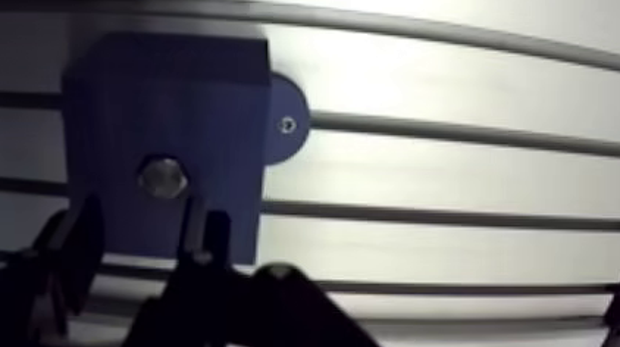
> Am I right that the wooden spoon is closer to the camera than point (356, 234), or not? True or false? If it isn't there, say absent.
absent
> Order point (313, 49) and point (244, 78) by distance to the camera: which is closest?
point (244, 78)
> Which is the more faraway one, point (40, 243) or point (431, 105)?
point (431, 105)
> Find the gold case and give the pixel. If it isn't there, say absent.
absent
